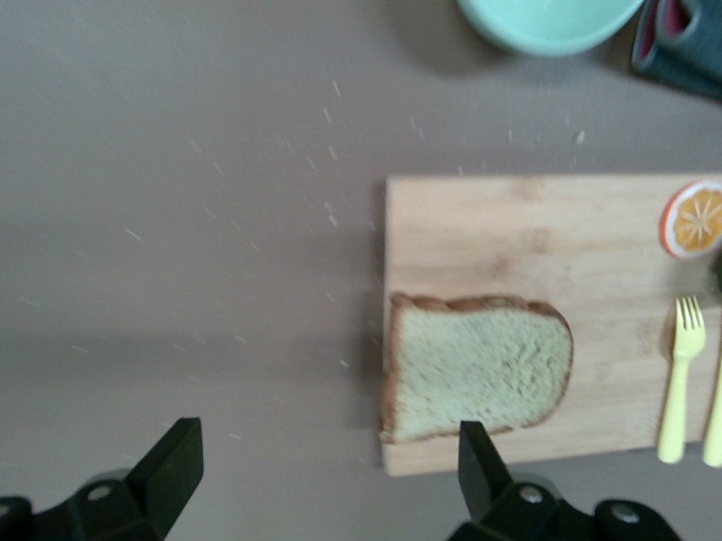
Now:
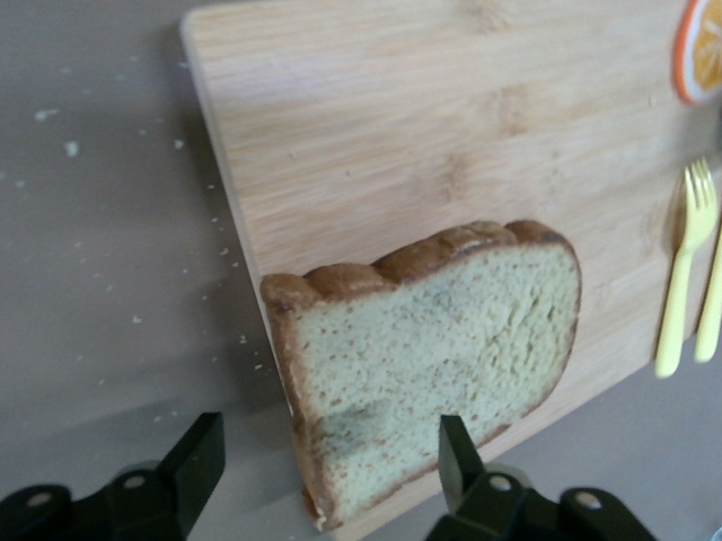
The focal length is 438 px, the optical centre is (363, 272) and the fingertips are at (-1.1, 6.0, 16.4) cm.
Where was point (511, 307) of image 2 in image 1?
[520, 346]
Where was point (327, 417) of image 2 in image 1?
[402, 369]
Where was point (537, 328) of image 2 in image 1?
[538, 367]
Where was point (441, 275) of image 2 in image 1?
[478, 313]
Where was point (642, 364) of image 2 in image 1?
[645, 444]
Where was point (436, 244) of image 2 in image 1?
[481, 298]
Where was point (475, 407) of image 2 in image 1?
[489, 403]
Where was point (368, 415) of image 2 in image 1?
[424, 379]
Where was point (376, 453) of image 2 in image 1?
[423, 405]
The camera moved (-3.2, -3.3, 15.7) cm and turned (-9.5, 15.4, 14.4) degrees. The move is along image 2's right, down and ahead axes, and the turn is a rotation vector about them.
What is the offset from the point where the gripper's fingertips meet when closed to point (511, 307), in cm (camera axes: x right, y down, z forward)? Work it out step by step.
Match in image 1: (520, 346)
Lens distortion: small
Corrected for the turn = (520, 346) rotated by (9.5, -15.4, -14.4) degrees = (400, 247)
Disparity in x = 400 − 511 = -111 px
Pixels from centre = 400 − 363 = 37 px
Depth = (focal length × move right − pixels from centre × move ahead) ÷ disparity = (438 × (-3.2) − 37 × 15.7) ÷ (-111) = (-1401.6 − 580.9) ÷ (-111) = -1982.5 ÷ (-111) = 17.9 cm
Right of the camera = (x − centre x) × depth ÷ focal length = (511 − 363) × 17.9 ÷ 438 = 6.0 cm
Down from the camera = (y − centre y) × depth ÷ focal length = (307 − 272) × 17.9 ÷ 438 = 1.4 cm
Offset = (right, down, depth) − fingertips = (6.0, 1.4, 17.9) − (-1.1, 6.0, 16.4) = (7.1, -4.6, 1.5) cm
Between the fingers? no
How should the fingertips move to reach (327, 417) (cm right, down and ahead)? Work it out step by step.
Match in image 1: (402, 369)
Lens distortion: small
Corrected for the turn = (402, 369) rotated by (9.5, -15.4, -14.4) degrees = (298, 298)
Disparity in y = 298 − 417 = -119 px
Pixels from centre = 298 − 272 = 26 px
Depth = (focal length × move down − pixels from centre × move ahead) ÷ disparity = (438 × (-3.3) − 26 × 15.7) ÷ (-119) = (-1445.4 − 408.2) ÷ (-119) = -1853.6 ÷ (-119) = 15.6 cm
Right of the camera = (x − centre x) × depth ÷ focal length = (327 − 363) × 15.6 ÷ 438 = -1.3 cm
Down from the camera = (y − centre y) × depth ÷ focal length = (417 − 272) × 15.6 ÷ 438 = 5.2 cm
Offset = (right, down, depth) − fingertips = (-1.3, 5.2, 15.6) − (-1.1, 6.0, 16.4) = (-0.2, -0.8, -0.8) cm
Between the fingers? yes
